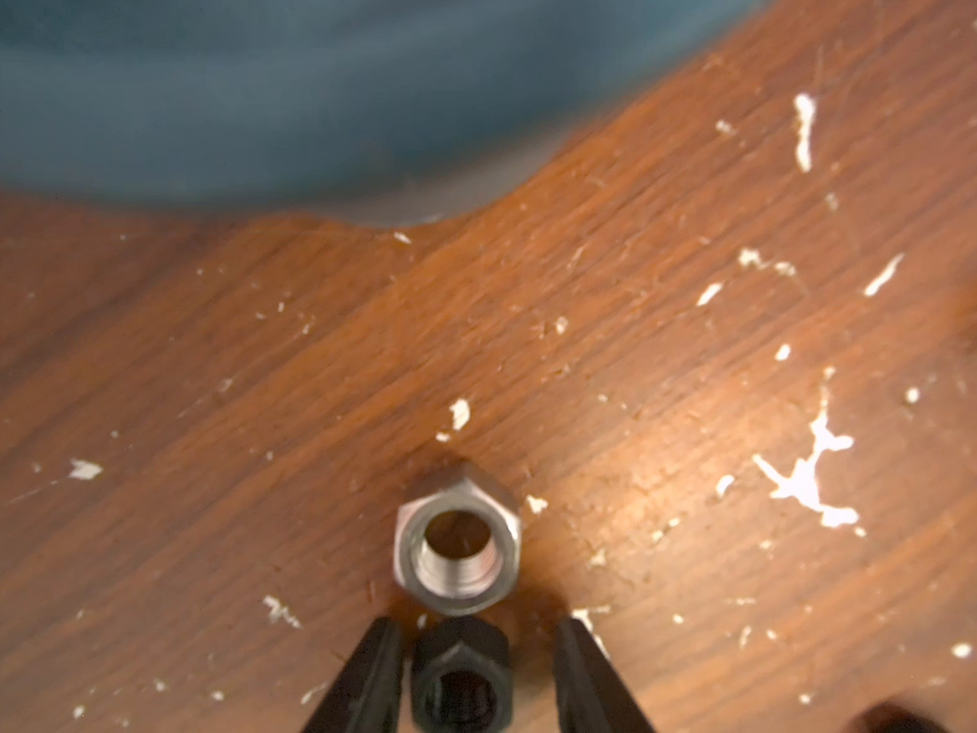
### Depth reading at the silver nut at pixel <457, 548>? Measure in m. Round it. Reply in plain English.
About 0.09 m from the camera.

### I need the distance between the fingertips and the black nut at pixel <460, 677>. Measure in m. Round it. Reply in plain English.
roughly 0.01 m

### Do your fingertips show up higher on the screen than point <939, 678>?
Yes.

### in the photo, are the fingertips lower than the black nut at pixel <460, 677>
No.

